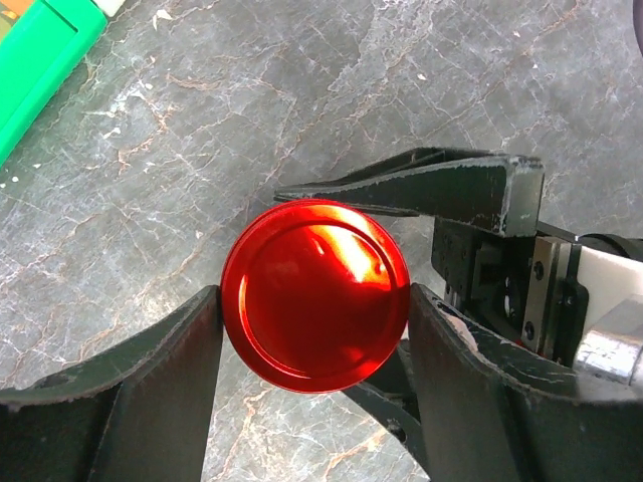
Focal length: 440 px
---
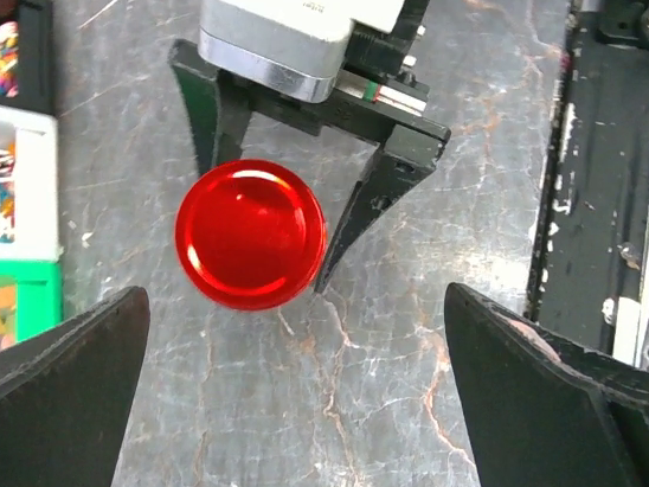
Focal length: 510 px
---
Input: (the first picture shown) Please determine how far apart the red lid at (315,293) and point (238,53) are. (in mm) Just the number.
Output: 181
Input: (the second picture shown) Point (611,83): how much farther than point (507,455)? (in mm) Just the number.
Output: 266
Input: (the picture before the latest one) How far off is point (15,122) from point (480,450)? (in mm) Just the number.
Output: 238
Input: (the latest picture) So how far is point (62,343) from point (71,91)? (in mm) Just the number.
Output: 409
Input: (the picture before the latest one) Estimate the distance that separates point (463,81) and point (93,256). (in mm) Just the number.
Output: 249
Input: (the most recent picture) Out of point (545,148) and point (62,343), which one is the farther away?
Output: point (545,148)
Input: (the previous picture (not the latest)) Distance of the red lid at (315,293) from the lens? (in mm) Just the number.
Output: 136
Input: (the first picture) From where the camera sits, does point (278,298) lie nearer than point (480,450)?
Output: no
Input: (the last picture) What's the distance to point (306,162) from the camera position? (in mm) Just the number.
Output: 390
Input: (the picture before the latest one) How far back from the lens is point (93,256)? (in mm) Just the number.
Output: 245
